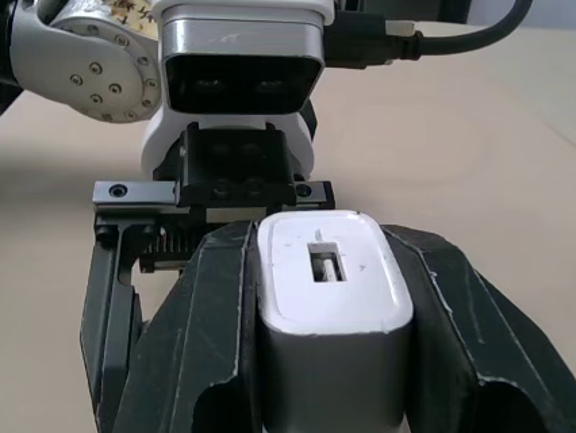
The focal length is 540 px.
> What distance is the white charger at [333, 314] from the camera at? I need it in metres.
about 0.071m
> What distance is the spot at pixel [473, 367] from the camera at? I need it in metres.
about 0.060m
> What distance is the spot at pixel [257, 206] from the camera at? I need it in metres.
about 0.162m
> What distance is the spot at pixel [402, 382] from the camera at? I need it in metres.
about 0.075m
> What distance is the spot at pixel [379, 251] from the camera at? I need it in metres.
about 0.081m
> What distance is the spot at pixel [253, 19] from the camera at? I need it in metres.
about 0.125m
